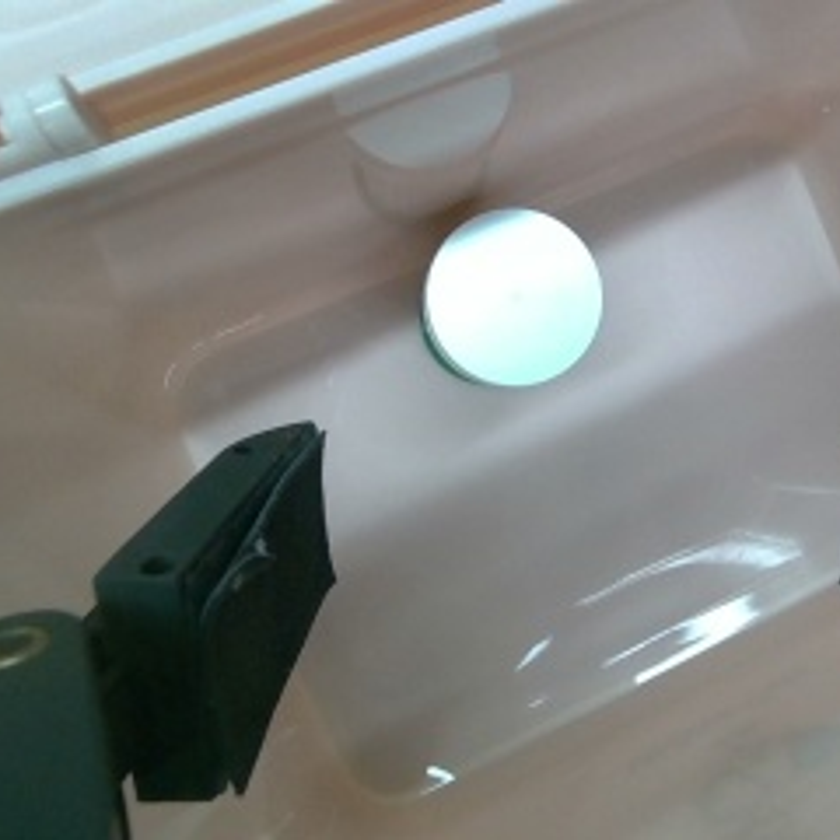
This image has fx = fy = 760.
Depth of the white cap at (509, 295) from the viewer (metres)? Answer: 0.171 m.
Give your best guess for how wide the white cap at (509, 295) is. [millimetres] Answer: 40 mm.
